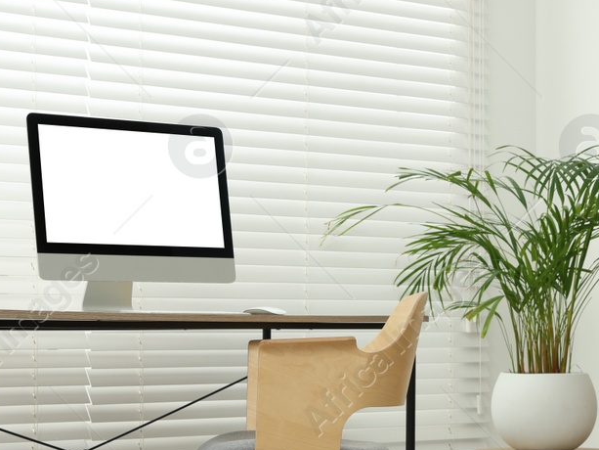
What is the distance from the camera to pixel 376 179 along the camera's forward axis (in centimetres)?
446

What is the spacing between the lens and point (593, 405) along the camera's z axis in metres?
3.91

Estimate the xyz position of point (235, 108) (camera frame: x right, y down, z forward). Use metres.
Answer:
(-0.19, -0.34, 4.17)

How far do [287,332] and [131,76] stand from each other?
930mm

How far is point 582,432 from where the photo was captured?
12.8 ft

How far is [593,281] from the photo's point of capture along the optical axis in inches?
177

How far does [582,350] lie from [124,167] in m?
1.83

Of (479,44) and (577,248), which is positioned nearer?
(577,248)

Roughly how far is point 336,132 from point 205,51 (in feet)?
1.67

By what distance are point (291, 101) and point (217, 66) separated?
0.27m

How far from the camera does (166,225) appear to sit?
11.4ft

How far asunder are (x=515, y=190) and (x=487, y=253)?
1.61ft

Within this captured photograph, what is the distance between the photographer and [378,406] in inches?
116

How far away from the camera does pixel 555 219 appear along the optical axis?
3946mm

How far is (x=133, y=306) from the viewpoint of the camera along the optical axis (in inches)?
154

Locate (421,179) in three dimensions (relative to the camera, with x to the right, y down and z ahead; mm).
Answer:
(405, -150, 4583)

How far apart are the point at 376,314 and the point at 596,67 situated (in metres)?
1.14

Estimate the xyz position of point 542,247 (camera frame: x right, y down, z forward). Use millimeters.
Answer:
(703, 62, 3964)

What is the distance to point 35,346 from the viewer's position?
12.3 feet
